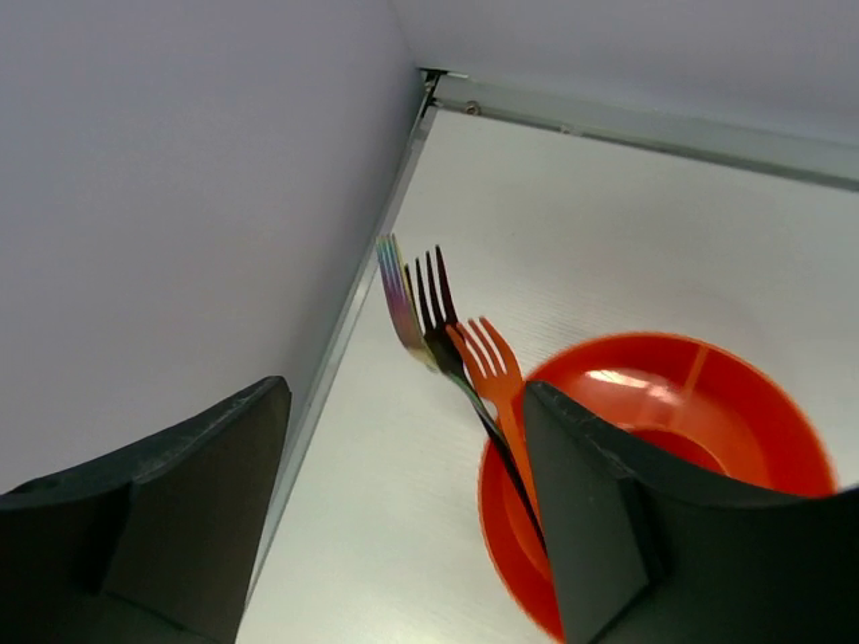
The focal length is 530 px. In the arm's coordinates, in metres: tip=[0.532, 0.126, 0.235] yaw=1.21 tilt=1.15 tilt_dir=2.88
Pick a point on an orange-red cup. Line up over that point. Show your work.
Orange-red cup: at (752, 388)
Going straight down, the gripper lands at: (484, 436)
Gap right in the picture ~ 0.134 m
Gap up in the picture ~ 0.014 m
Picture right, in the arm's axes = (cos(yaw), sin(yaw)) = (cos(1.21), sin(1.21)) = (0.353, 0.936)
Picture up, in the arm's axes = (-sin(yaw), cos(yaw)) = (-0.936, 0.353)
Move = gap right * picture right + gap up * picture up = 0.134 * (0.353, 0.936) + 0.014 * (-0.936, 0.353) = (0.034, 0.130) m
New position = tip + move = (0.532, 0.126) + (0.034, 0.130) = (0.566, 0.256) m
Distance to move = sqrt(0.034**2 + 0.130**2) = 0.134 m
Lined up before the move (within 0.02 m)? 0.134 >= 0.02, so no
